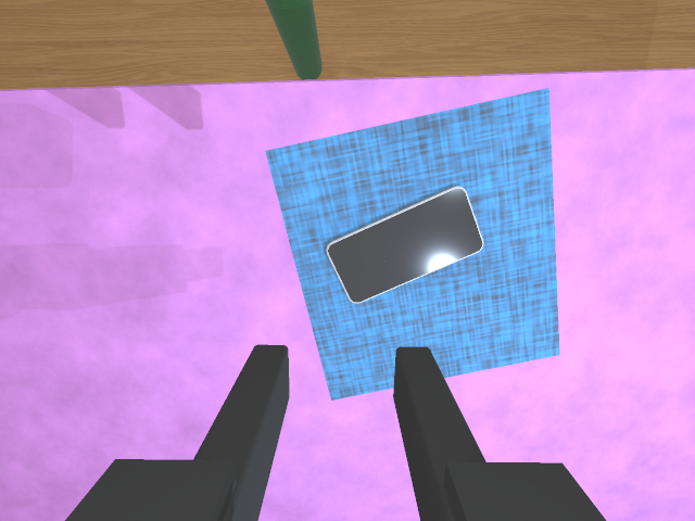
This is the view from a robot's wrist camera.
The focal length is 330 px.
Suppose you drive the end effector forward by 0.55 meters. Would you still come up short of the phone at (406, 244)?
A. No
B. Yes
A.
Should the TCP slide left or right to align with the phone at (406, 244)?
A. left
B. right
B.
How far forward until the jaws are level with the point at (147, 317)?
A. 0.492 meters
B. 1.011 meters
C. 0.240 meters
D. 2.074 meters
C.
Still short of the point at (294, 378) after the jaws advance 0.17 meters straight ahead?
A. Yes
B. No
A.
